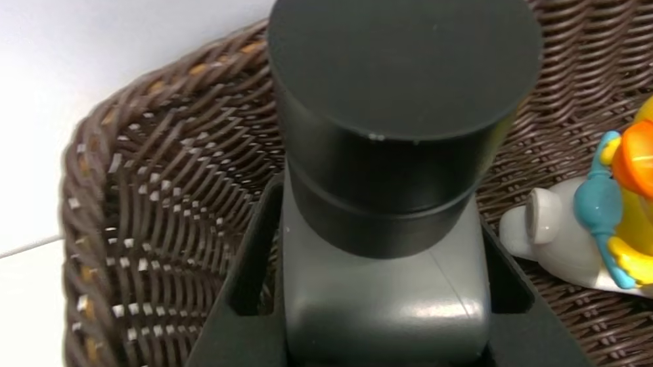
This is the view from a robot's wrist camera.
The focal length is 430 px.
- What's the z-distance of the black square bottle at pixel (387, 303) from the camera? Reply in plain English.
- Maybe 7.0 cm.
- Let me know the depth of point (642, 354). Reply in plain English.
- Roughly 16.8 cm from the viewpoint.
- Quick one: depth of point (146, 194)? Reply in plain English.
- That's 16.1 cm.
